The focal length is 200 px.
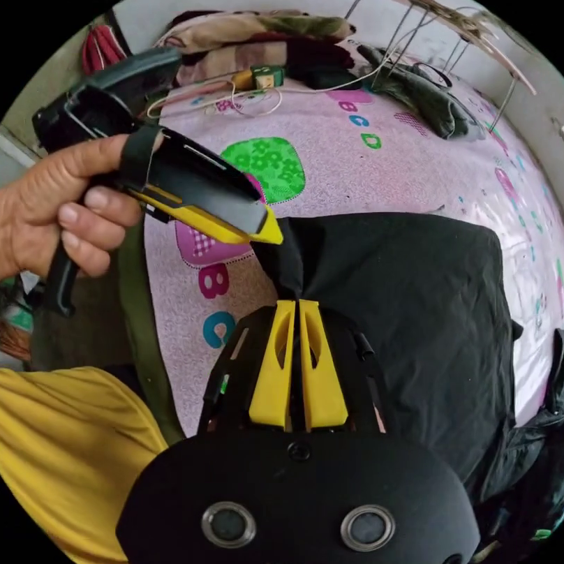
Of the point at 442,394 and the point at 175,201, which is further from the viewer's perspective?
the point at 442,394

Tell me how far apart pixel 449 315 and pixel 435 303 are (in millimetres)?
26

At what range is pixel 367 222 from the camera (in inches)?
7.85

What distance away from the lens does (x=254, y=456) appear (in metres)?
0.039

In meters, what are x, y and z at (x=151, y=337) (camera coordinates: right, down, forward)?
(-0.152, 0.060, 0.193)

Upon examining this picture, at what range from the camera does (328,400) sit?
0.193ft

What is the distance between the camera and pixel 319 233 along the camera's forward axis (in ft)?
0.640

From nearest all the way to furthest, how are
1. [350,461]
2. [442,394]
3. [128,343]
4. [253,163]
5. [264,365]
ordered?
[350,461] < [264,365] < [442,394] < [128,343] < [253,163]

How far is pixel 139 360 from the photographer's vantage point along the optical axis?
18.9 centimetres

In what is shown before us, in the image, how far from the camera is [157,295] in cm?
20.1

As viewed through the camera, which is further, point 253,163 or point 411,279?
point 253,163

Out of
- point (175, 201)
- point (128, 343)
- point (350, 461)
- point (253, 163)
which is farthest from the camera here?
point (253, 163)

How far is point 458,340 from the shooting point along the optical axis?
0.556 feet

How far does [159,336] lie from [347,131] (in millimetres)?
392

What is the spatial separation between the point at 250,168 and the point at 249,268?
137mm

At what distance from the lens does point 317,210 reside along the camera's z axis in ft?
0.736

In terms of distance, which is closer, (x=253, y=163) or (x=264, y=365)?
(x=264, y=365)

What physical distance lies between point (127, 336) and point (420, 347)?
348 millimetres

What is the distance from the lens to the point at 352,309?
7.26 inches

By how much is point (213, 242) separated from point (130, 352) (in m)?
0.171

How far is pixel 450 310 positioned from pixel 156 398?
0.370 m

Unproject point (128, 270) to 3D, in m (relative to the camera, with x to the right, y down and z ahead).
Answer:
(-0.198, -0.019, 0.209)

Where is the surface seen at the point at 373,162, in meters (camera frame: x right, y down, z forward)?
(0.131, -0.182, 0.243)
